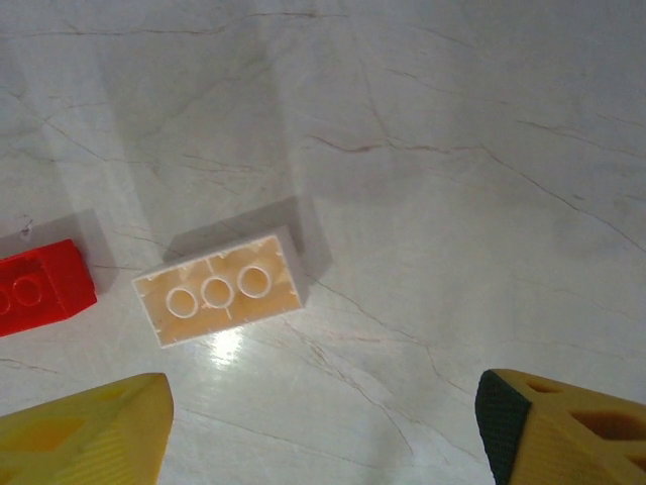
- lateral correction for the pale whitish block @ <249, 280>: left
- finger-to-red lego @ <45, 282> gap (inches): 5
- the pale whitish block @ <249, 280> observed depth (inches): 6
